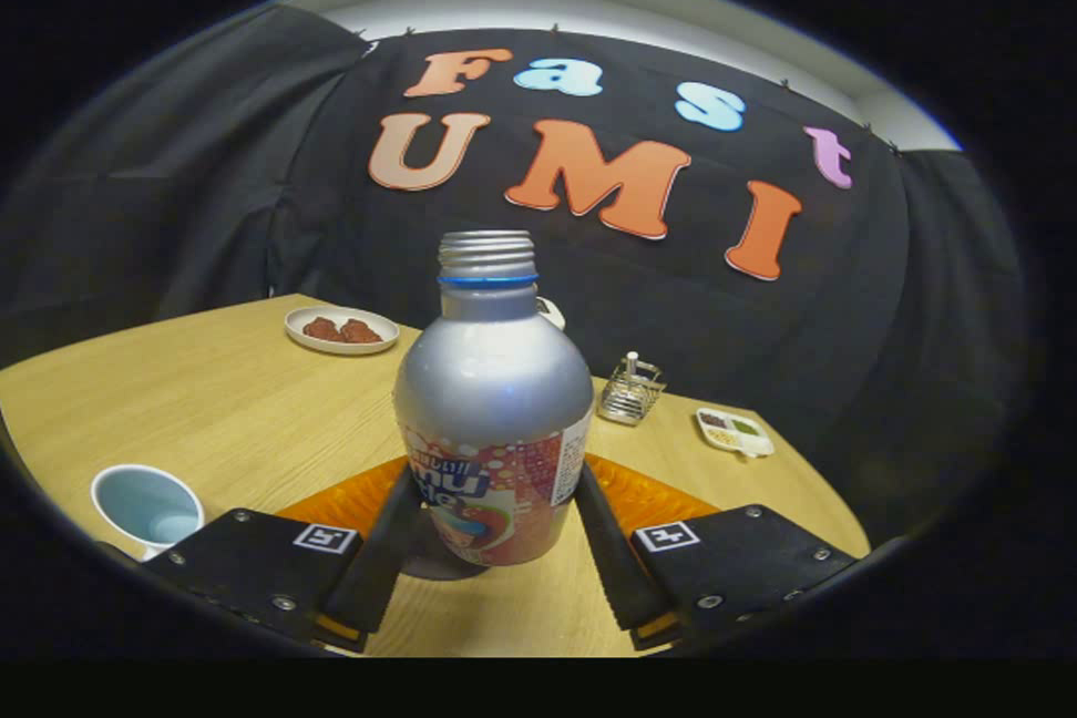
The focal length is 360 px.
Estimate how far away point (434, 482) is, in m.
0.111
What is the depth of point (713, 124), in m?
0.655
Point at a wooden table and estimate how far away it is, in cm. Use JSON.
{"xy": [213, 407], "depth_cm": 31.7}
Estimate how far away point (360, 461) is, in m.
0.333
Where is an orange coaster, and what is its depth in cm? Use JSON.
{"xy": [646, 500], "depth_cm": 10.0}
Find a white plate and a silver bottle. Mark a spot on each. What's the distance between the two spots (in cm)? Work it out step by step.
White plate: at (342, 329), depth ≈ 67.4 cm
Silver bottle: at (493, 407), depth ≈ 9.6 cm
Gap in the image plane ≈ 29.4 cm
Depth gap = 67.4 - 9.6 = 57.8 cm
Distance = √(gap in the image plane² + depth gap²) = √(29.4² + 57.8²) = 64.8 cm
